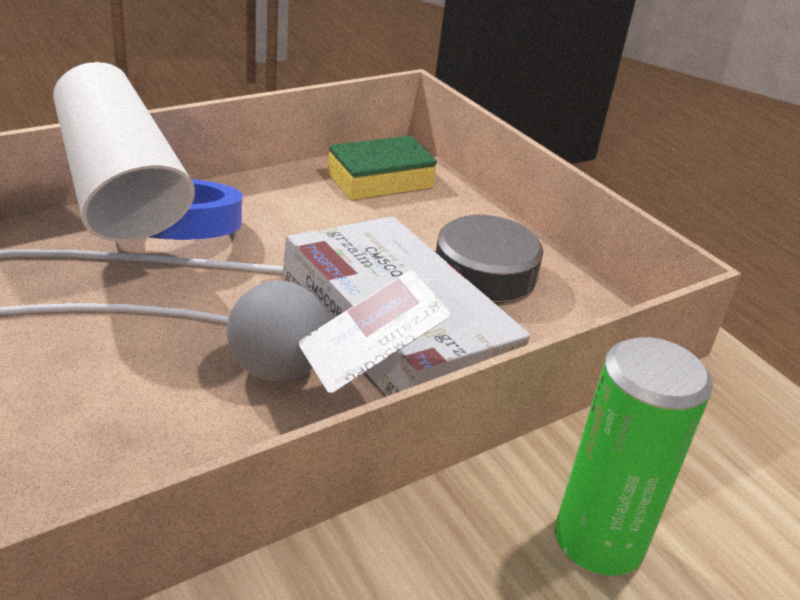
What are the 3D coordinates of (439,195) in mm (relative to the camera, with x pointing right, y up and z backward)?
(37, 97, -835)

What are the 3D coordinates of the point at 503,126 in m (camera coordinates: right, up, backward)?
(0.093, 0.156, -0.804)

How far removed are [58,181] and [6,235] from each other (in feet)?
0.20

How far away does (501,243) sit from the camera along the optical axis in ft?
2.32

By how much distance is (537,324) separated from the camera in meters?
0.68

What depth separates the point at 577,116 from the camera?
2.44 meters

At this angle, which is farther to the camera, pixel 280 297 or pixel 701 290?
pixel 701 290

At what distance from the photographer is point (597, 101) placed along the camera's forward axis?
244.6cm

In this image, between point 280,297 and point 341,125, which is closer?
point 280,297

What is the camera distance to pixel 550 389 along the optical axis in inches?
22.63

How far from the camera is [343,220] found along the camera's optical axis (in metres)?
0.78

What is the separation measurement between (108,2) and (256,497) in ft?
10.37

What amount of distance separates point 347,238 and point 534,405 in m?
0.20

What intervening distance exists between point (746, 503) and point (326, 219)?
1.336ft

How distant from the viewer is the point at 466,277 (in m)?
0.69

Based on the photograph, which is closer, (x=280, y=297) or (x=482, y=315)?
(x=280, y=297)

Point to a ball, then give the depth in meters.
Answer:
(274, 330), 0.558 meters

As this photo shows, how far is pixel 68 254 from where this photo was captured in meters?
0.69
